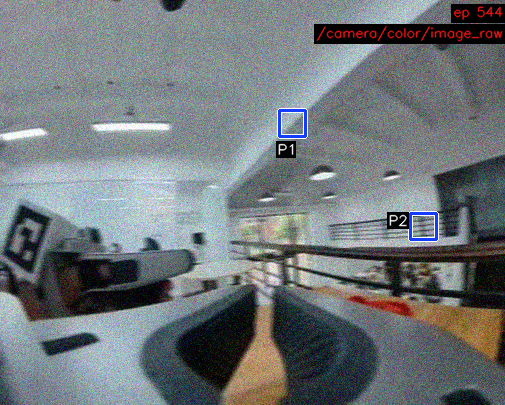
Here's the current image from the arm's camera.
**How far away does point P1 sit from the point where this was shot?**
Point P1 appears at a camera distance of 166 cm.

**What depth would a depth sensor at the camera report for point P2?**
The range from the camera to point P2 is 468 cm.

